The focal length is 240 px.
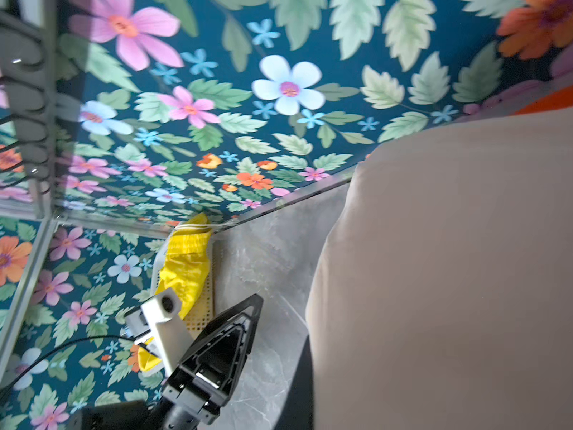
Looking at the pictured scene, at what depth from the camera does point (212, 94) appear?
327mm

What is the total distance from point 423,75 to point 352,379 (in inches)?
11.90

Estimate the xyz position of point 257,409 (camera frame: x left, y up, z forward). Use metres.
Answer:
(0.052, -0.353, 0.490)

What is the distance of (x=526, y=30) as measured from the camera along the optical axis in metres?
0.191

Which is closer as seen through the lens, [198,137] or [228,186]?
[198,137]

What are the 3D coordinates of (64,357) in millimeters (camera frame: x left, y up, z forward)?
(620, -378, 809)

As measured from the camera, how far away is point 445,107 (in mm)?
287

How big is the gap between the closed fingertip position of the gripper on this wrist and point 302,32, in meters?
0.257

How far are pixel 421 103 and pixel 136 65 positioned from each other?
34.5 centimetres

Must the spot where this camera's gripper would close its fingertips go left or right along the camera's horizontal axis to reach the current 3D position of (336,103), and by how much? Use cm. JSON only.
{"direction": "right", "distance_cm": 5.3}

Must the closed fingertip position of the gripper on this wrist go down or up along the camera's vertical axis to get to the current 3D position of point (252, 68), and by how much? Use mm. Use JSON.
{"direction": "up", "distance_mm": 206}

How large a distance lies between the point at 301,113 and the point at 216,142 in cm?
16.7

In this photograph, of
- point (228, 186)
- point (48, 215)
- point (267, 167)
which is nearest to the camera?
point (267, 167)

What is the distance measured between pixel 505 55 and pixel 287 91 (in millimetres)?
243

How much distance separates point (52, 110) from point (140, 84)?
124 millimetres

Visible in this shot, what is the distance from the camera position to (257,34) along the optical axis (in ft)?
0.795

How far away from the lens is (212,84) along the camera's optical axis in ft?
1.024

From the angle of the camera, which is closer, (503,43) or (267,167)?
(503,43)

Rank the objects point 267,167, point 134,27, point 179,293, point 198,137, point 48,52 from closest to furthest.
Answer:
point 134,27 → point 48,52 → point 198,137 → point 267,167 → point 179,293

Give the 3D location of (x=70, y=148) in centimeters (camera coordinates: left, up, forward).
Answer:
(37.5, 11.2, 49.0)

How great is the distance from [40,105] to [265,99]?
23.5 centimetres

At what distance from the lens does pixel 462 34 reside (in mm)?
206

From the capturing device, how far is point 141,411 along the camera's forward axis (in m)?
0.308

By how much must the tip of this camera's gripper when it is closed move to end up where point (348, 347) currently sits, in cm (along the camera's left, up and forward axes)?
(-0.6, 0.7, -1.7)

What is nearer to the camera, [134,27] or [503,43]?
[503,43]

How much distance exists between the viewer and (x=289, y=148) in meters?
0.419

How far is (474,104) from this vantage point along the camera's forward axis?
10.88 inches
